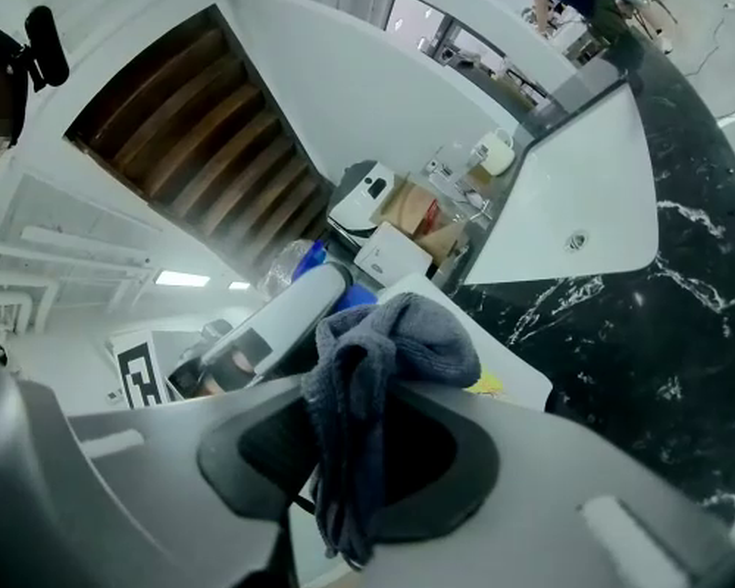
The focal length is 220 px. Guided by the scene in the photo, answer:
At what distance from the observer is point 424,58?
0.680 m

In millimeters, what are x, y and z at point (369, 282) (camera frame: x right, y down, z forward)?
(15, -73, 1478)

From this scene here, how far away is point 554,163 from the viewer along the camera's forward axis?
314mm

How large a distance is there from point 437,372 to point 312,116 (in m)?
1.923

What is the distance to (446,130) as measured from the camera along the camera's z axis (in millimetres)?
940

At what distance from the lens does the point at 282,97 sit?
127.6cm

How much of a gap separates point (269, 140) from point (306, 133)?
335 mm

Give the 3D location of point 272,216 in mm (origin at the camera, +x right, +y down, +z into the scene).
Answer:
(-955, -758, 2013)

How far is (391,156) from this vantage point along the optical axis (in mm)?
1330

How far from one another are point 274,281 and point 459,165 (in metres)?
1.255

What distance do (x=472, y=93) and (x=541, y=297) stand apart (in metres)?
1.131

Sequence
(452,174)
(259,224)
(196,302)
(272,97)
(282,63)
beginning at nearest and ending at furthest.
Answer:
1. (452,174)
2. (282,63)
3. (272,97)
4. (259,224)
5. (196,302)

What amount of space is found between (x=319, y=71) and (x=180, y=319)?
11.038 ft

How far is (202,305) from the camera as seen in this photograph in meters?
3.323

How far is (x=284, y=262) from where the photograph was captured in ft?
4.440

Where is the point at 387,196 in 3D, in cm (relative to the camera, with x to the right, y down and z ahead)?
(12.7, -60.2, 127.8)

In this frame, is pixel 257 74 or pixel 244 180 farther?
pixel 244 180

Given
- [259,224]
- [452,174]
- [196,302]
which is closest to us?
[452,174]

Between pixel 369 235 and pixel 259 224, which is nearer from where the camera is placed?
pixel 369 235

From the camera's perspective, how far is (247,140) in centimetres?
133.9

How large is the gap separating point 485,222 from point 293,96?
175.1 centimetres

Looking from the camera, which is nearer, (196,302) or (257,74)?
(257,74)

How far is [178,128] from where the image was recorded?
0.954 metres
